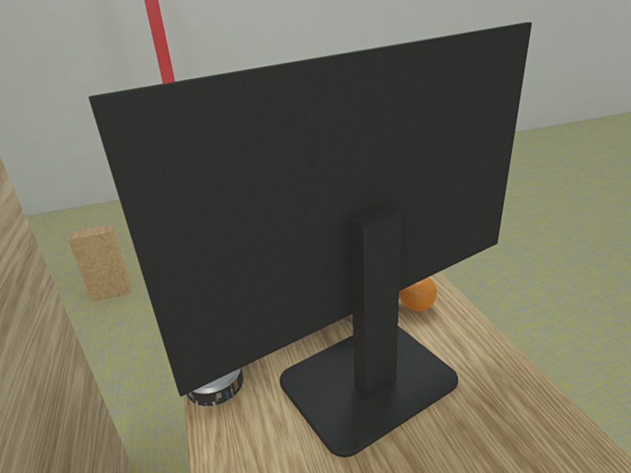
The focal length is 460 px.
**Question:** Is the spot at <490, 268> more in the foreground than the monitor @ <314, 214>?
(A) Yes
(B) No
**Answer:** B

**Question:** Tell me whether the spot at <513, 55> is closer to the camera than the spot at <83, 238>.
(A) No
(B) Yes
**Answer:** B

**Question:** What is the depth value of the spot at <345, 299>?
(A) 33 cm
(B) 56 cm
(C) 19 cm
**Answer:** B

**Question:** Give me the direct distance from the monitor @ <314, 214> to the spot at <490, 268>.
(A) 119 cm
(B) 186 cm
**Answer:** B

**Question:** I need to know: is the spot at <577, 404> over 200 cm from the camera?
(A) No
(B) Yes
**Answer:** A

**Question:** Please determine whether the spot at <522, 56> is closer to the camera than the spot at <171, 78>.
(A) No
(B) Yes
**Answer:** B

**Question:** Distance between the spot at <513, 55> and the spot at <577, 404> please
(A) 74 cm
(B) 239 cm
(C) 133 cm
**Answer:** C

